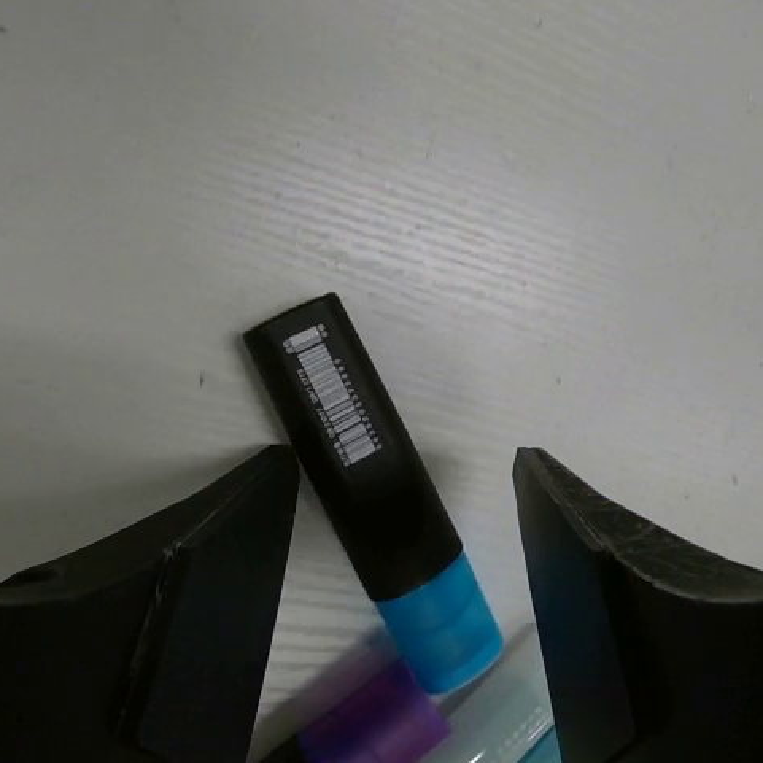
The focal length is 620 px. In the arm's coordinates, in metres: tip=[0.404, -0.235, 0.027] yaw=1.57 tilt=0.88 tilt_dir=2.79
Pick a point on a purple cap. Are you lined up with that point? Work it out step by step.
Purple cap: at (385, 722)
Spot straight below the gripper: (402, 458)
Gap right in the image ≈ -0.004 m
Gap up in the image ≈ -0.068 m
Image right, in the arm's axes = (cos(yaw), sin(yaw)) = (cos(1.57), sin(1.57)) = (0.001, 1.000)
Image up, in the arm's axes = (-sin(yaw), cos(yaw)) = (-1.000, 0.001)
Move = gap right * image right + gap up * image up = -0.004 * (0.001, 1.000) + (-0.068) * (-1.000, 0.001) = (0.068, -0.004) m
Target = tip + move = (0.404, -0.235) + (0.068, -0.004) = (0.472, -0.239) m
Length of the move = sqrt(0.068^2 + (-0.004)^2) = 0.068 m
Lined up (within 0.02 m)? 0.068 >= 0.02, so no
